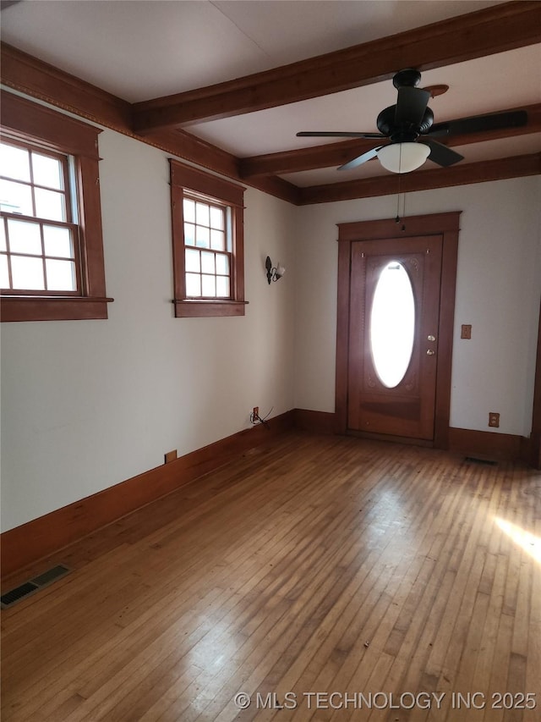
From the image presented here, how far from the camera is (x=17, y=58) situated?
2270 millimetres

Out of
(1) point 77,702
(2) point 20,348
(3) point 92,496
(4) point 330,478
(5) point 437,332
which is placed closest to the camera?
(1) point 77,702

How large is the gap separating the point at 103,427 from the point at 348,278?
3103mm

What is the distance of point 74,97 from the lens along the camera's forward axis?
259cm

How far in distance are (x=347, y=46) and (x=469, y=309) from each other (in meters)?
2.81

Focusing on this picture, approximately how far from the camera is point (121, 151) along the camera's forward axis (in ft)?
9.62

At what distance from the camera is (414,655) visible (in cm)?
186

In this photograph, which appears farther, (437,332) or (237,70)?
(437,332)

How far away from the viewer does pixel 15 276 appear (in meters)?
2.41

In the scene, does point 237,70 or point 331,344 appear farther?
point 331,344

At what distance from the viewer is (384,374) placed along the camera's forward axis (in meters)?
4.77

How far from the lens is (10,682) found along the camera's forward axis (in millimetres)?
1742

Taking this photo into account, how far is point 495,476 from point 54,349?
3635 millimetres

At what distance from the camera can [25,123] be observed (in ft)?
7.74

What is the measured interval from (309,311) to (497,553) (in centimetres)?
321

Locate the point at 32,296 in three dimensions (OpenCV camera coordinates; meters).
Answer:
(-1.32, -0.36, 2.42)

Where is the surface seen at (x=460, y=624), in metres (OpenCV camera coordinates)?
(0.89, 1.23, 2.04)

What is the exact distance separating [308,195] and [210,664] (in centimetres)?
453

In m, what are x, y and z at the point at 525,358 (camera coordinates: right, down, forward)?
(2.41, -0.02, 4.12)

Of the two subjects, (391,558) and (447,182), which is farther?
(447,182)

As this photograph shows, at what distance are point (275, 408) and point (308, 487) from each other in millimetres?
1502

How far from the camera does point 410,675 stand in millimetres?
1754

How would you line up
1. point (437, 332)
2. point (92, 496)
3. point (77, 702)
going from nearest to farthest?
point (77, 702) → point (92, 496) → point (437, 332)
